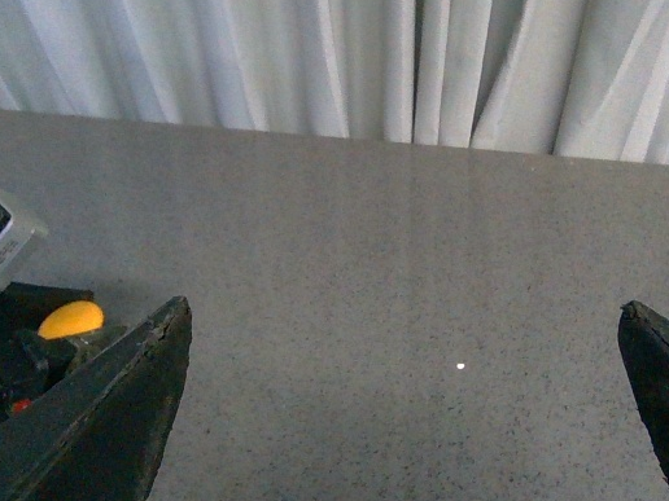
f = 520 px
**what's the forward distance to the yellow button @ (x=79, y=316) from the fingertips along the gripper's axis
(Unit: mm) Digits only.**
165

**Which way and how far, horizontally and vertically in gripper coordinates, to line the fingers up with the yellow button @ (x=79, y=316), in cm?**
left by 18.6 / down by 15.5

